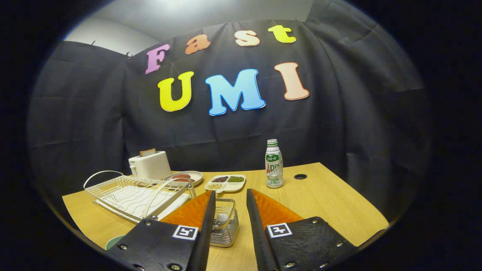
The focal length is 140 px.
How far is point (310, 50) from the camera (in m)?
0.647
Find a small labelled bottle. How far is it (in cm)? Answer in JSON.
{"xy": [273, 155], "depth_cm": 42.5}
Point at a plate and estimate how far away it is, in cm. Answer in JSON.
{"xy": [230, 187], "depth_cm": 47.7}
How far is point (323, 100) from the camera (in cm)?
65.8
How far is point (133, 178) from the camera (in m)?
0.492
